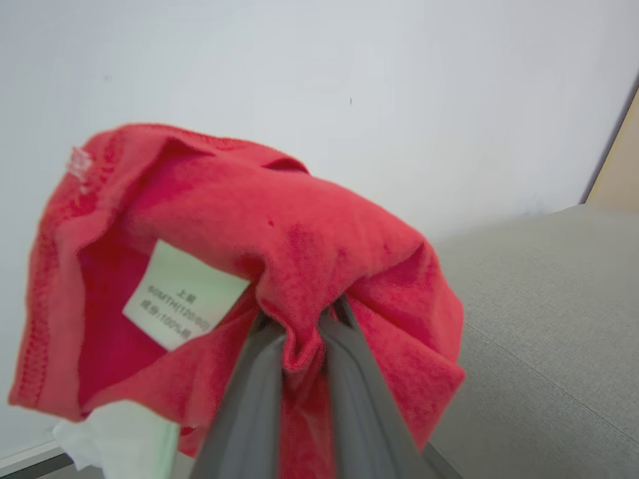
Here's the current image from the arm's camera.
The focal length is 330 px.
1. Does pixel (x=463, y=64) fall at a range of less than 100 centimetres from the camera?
Yes
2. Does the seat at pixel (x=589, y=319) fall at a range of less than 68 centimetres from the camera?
Yes
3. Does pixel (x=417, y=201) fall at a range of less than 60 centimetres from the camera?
No
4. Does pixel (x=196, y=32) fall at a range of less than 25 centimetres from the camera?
No
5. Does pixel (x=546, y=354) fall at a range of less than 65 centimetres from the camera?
Yes
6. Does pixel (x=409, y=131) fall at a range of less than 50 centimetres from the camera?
No
